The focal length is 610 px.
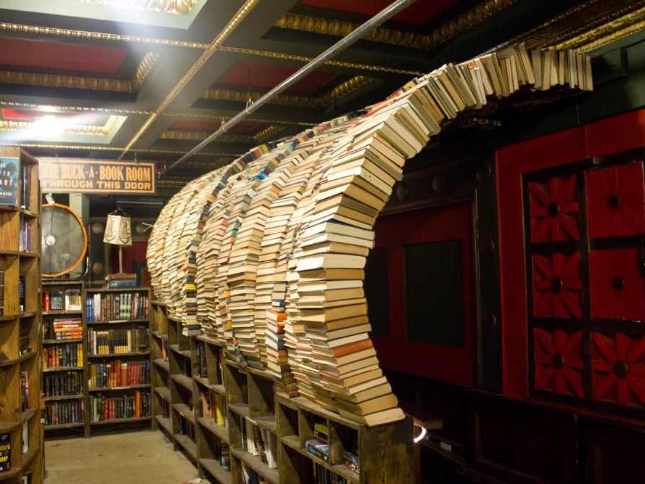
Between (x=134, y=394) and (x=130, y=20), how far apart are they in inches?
224

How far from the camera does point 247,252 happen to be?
12.8 ft

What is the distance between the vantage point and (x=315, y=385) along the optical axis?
3.10 metres

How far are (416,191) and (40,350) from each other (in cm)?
360

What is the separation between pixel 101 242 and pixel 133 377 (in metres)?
5.76

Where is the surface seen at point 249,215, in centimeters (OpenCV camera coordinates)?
(-49, -18, 408)

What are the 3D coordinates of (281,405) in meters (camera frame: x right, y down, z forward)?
(-0.25, 0.99, 3.68)

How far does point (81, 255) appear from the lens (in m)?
7.81

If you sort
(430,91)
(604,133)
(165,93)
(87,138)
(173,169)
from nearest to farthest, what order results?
(430,91), (604,133), (165,93), (87,138), (173,169)

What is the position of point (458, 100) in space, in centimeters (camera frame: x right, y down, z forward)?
(66, -69, 295)

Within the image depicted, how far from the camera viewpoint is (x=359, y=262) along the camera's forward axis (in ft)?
9.49

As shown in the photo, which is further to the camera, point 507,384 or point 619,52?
point 507,384

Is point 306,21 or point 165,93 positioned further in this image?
point 165,93

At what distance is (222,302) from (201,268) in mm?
588

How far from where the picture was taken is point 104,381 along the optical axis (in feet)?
26.4

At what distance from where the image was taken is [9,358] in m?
4.32

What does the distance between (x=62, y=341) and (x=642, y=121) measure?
7103mm

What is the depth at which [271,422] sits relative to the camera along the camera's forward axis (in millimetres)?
4049

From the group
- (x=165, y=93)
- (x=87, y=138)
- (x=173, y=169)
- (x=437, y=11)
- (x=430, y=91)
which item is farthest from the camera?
(x=173, y=169)

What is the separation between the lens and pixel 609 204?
3530 mm

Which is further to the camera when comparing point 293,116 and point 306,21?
point 293,116

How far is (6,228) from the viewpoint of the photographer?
14.5ft

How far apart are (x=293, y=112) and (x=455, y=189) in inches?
90.7
